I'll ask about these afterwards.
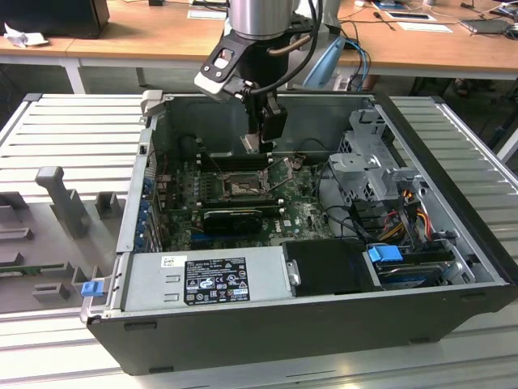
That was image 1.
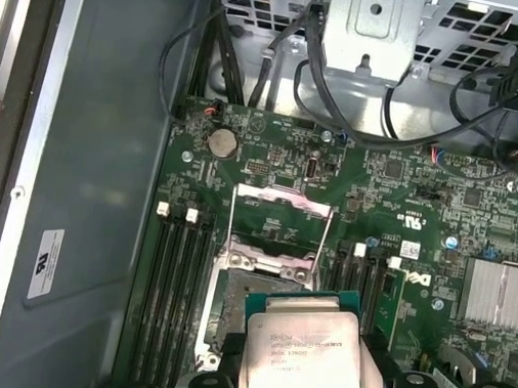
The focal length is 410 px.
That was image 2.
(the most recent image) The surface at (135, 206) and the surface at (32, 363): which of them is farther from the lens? That's the surface at (135, 206).
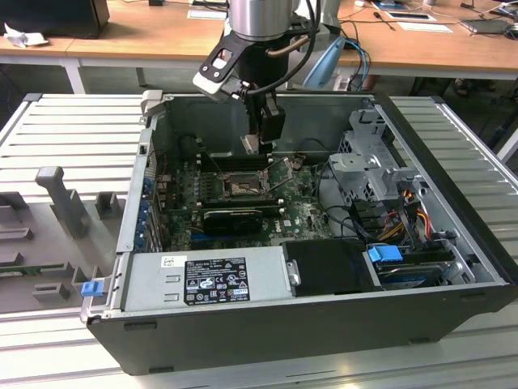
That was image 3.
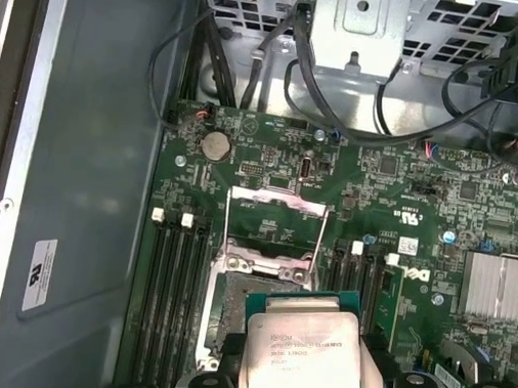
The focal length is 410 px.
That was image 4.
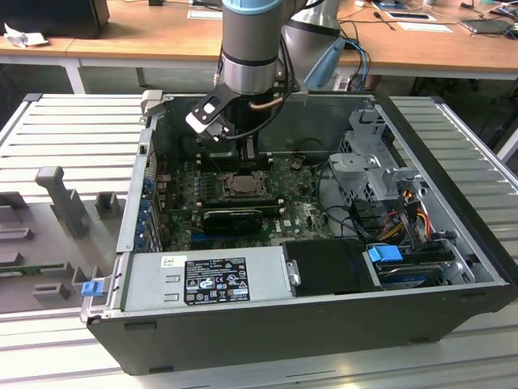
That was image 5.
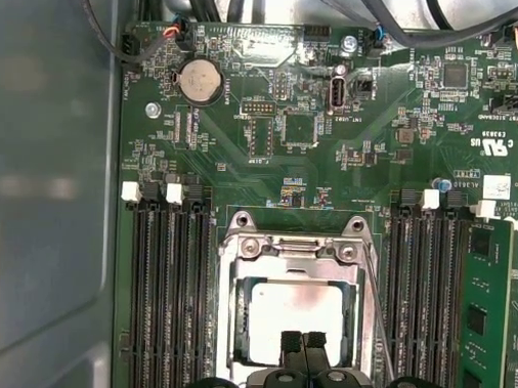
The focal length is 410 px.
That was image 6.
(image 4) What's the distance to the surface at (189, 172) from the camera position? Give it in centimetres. 29.3 centimetres.
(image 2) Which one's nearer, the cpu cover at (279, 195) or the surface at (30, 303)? That's the surface at (30, 303).
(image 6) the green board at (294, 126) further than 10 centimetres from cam yes
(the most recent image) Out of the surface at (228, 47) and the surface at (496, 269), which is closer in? Pretty sure it's the surface at (496, 269).
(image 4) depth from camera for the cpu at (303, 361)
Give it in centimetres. Close to 15.3 centimetres.
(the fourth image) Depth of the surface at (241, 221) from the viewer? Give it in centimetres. 28.8 centimetres from the camera.
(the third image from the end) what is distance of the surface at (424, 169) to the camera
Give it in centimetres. 28.1 centimetres, roughly.
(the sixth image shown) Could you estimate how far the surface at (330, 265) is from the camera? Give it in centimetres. 18.9 centimetres.
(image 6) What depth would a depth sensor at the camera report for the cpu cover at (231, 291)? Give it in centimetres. The depth is 19.8 centimetres.
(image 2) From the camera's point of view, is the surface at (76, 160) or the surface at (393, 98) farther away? The surface at (393, 98).
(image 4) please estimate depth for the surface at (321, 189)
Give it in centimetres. The camera is 28.5 centimetres from the surface at (321, 189).
